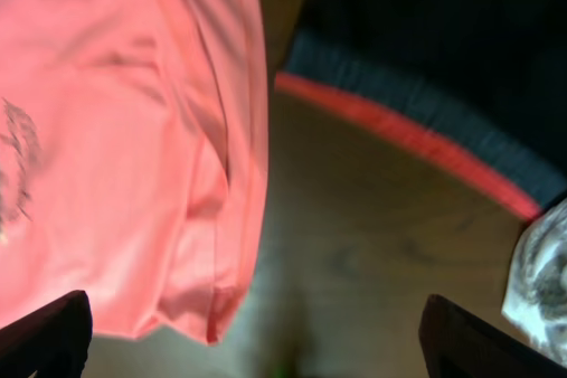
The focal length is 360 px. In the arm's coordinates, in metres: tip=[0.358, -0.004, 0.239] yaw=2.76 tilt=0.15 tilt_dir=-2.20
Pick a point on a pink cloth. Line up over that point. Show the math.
Pink cloth: pixel (85, 141)
Spot straight below the gripper: (246, 150)
Gap right in the picture ≈ -0.147 m
Gap up in the picture ≈ 0.008 m
Picture right, in the arm's axes = (cos(yaw), sin(yaw)) = (cos(2.76), sin(2.76)) = (-0.928, 0.372)
Picture up, in the arm's axes = (-sin(yaw), cos(yaw)) = (-0.372, -0.928)
Move = gap right * picture right + gap up * picture up = -0.147 * (-0.928, 0.372) + 0.008 * (-0.372, -0.928) = (0.133, -0.062) m
Target = tip + move = (0.358, -0.004) + (0.133, -0.062) = (0.491, -0.066) m
Length of the move = sqrt(0.133^2 + (-0.062)^2) = 0.147 m
Lined up before moving (within 0.02 m)? 0.147 >= 0.02, so no
